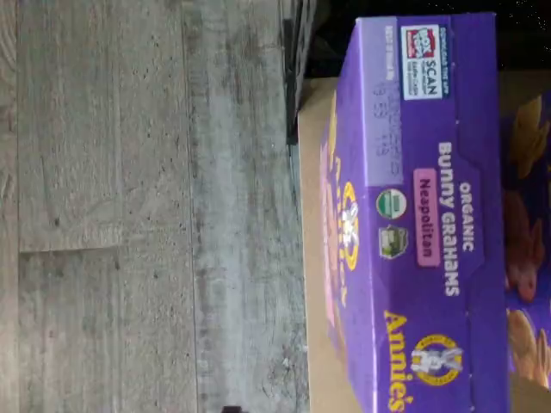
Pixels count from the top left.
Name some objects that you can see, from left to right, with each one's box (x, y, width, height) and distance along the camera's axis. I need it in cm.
brown cardboard box: [299, 72, 252, 341], 36.2 cm
purple cracker box: [320, 14, 189, 399], 16.8 cm
purple cracker box: [501, 93, 50, 296], 25.6 cm

